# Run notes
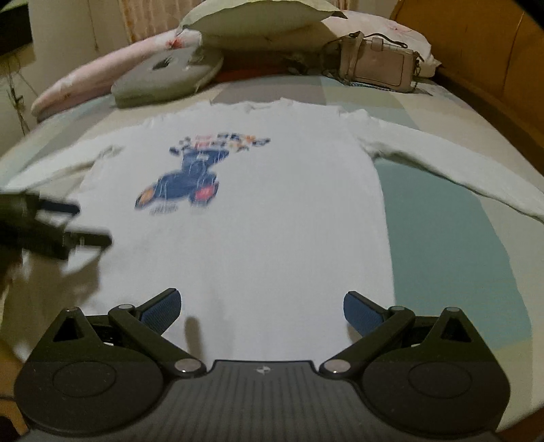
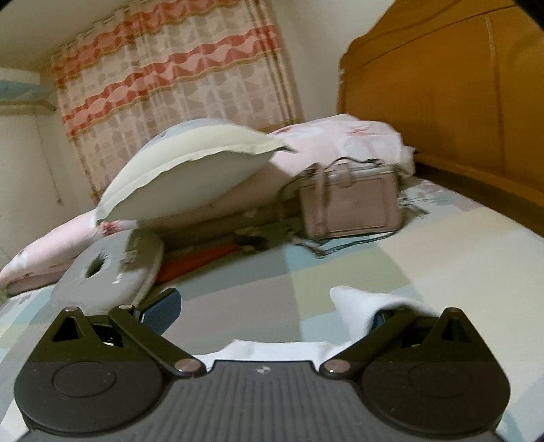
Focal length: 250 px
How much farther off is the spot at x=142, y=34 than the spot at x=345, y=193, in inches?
46.3 inches
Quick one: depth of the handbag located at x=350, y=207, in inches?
18.7 inches
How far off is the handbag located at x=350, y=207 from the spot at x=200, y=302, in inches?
13.2 inches
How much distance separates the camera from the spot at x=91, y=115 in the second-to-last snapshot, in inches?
24.2 inches
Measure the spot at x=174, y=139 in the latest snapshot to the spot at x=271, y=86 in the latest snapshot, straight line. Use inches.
73.6 inches
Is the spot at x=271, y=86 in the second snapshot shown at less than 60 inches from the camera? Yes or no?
no
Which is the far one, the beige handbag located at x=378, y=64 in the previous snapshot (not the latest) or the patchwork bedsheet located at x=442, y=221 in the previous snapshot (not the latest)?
the beige handbag
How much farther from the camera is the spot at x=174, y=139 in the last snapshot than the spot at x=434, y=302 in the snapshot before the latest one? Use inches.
12.8 inches
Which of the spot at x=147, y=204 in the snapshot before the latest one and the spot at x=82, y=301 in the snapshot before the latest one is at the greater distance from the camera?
the spot at x=147, y=204 in the snapshot before the latest one
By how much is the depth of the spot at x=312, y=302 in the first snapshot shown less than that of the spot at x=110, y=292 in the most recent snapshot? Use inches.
10.5 inches
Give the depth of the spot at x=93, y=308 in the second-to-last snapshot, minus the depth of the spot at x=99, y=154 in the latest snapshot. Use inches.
-74.7 inches
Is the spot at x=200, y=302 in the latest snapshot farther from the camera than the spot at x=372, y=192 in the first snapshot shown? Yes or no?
yes
